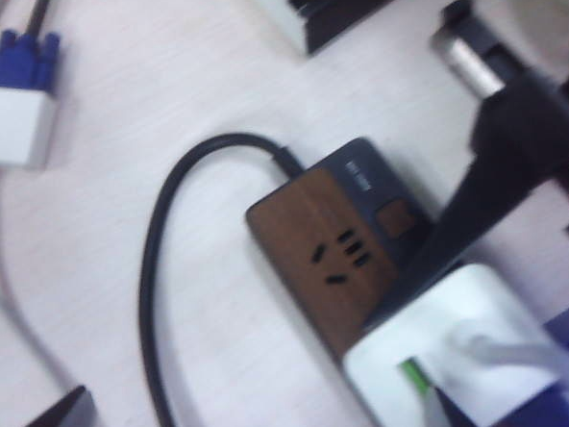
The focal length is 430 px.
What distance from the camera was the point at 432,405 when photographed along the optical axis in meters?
0.093

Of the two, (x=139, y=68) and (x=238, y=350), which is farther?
(x=139, y=68)

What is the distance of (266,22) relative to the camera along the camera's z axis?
9.98 inches

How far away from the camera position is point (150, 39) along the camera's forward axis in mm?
254

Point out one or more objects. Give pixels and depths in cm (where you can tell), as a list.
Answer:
- blue connector [22, 63]: 23.8 cm
- white charger [455, 352]

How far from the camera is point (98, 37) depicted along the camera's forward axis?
0.838ft

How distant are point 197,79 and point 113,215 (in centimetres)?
8.8

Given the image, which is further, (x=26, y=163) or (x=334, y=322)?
(x=26, y=163)

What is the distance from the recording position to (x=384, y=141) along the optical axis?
23.6 cm

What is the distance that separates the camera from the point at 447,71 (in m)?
0.243

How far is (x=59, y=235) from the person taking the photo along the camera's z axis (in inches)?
9.15

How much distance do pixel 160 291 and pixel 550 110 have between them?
18.6 cm

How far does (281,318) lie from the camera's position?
21.9 centimetres

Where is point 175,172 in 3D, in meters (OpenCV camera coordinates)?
(-0.057, -0.021, 0.231)

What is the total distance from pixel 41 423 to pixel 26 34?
23.5 centimetres

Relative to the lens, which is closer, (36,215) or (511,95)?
(511,95)

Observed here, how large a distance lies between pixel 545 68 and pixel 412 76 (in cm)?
7.4

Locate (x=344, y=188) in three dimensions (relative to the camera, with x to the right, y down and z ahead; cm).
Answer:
(2.8, -1.1, 19.9)
